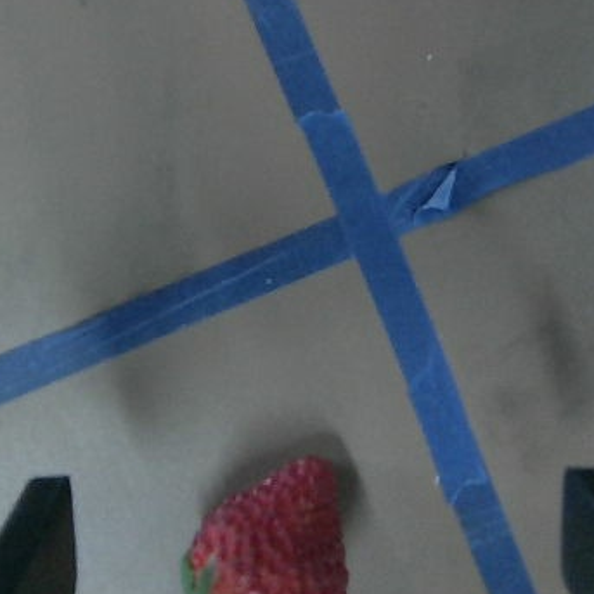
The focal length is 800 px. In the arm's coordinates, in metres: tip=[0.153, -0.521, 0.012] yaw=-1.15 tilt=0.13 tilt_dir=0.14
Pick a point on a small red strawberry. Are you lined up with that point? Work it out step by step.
Small red strawberry: at (267, 555)
Spot straight below the gripper: (312, 490)
Offset right in the picture: about -0.009 m
Offset up in the picture: about -0.009 m
Picture right, in the arm's axes = (cos(yaw), sin(yaw)) = (cos(-1.15), sin(-1.15)) = (0.408, -0.913)
Picture up, in the arm's axes = (-sin(yaw), cos(yaw)) = (0.913, 0.408)
Move = offset right * picture right + offset up * picture up = -0.009 * (0.408, -0.913) + (-0.009) * (0.913, 0.408) = (-0.012, 0.005) m
New position = tip + move = (0.153, -0.521) + (-0.012, 0.005) = (0.141, -0.516) m
Distance to move = sqrt((-0.012)^2 + 0.005^2) = 0.013 m
Lined up (within 0.02 m)? 0.013 < 0.02, so yes
